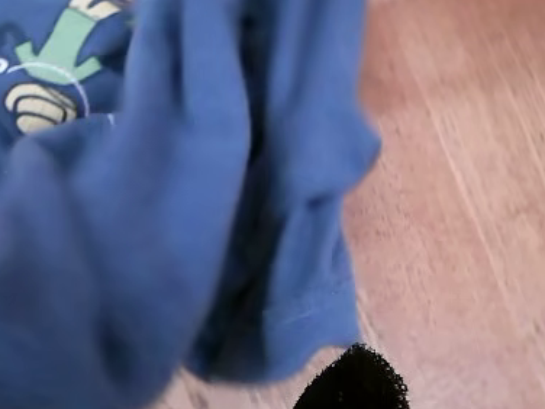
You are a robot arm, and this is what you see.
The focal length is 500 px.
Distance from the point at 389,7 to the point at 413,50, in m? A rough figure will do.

0.03 meters

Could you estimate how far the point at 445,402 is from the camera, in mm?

243 millimeters

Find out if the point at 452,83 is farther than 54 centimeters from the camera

nope

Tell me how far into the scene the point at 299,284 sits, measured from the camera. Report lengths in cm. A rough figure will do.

22 centimeters

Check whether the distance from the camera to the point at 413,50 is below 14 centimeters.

nope

